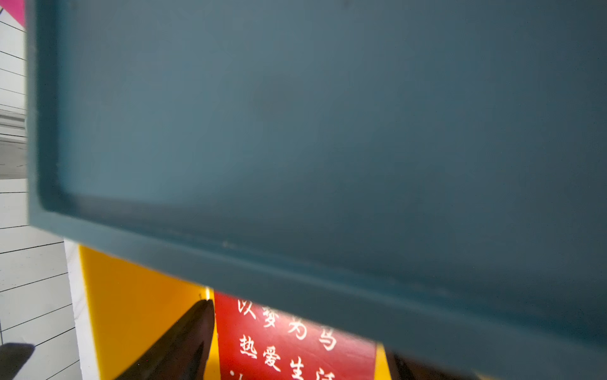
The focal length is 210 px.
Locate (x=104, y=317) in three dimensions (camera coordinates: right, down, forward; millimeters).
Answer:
(-91, 56, 101)

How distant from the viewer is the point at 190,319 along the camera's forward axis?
79mm

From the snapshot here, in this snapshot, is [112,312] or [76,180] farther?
[112,312]

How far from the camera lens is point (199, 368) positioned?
0.273 ft

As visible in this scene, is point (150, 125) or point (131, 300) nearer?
point (150, 125)

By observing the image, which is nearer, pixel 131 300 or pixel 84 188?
pixel 84 188

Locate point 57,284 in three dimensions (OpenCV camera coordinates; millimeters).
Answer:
(-662, 244, 584)

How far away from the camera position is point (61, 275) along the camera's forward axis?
0.593 meters

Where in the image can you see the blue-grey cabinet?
(296, 131)

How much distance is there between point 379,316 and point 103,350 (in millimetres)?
136

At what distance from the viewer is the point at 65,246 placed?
1.828 feet

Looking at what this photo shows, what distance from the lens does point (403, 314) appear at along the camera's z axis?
0.028 metres

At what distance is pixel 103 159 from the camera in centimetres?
5.3

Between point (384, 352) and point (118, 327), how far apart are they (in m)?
0.132

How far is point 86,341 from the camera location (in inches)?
20.67

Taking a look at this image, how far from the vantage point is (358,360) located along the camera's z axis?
4.22 inches

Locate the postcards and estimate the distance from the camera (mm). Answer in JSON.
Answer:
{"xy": [288, 345], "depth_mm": 121}

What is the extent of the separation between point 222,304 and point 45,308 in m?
0.783

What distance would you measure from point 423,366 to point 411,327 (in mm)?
52
